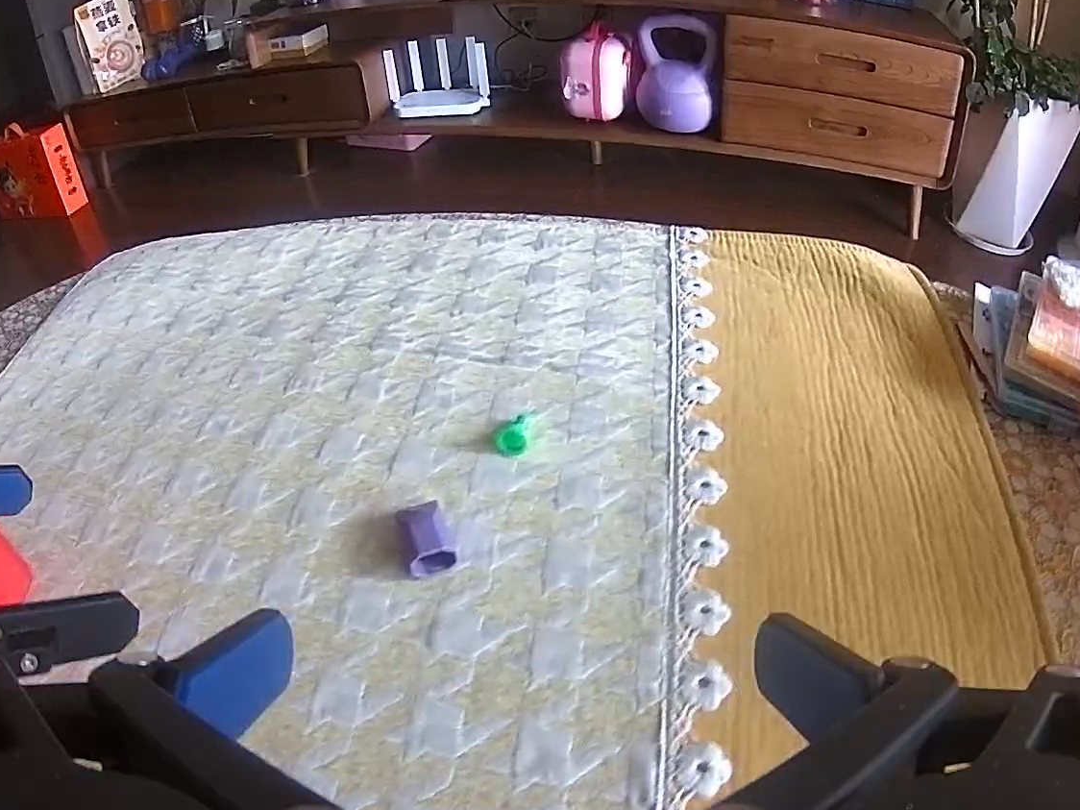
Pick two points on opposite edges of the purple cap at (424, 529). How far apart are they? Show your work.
Actual span ≈ 3.2 cm
Endpoints: (418, 505), (436, 574)
Apparent span = √((436 − 418)² + (574 − 505)²) = 71 px
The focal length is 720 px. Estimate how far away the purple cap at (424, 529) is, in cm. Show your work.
Distance from the camera = focal length × actual span ÷ apparent span = 720 × 3.2 ÷ 71 = 32.5 cm
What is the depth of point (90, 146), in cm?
185.2
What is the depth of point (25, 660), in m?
0.142
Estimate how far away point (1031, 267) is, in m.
1.309
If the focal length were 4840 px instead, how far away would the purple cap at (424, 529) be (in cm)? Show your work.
Distance from the camera = focal length × actual span ÷ apparent span = 4840 × 3.2 ÷ 71 = 218.1 cm
